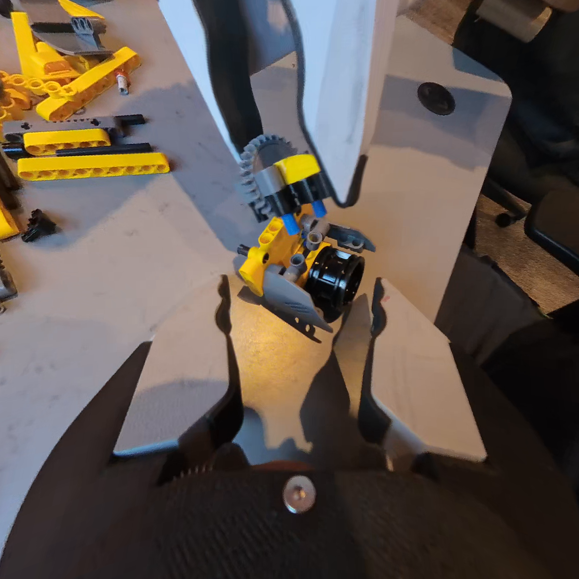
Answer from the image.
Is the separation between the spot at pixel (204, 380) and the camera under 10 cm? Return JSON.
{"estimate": true}
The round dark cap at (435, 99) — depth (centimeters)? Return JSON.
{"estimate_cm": 23.3}
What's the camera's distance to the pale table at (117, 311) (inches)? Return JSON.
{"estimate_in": 5.6}
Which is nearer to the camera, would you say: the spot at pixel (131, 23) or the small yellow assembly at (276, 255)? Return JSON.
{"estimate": "small yellow assembly at (276, 255)"}
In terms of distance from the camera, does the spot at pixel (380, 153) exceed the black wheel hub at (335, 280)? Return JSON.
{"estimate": true}
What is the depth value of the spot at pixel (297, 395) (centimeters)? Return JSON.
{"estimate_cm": 14.1}
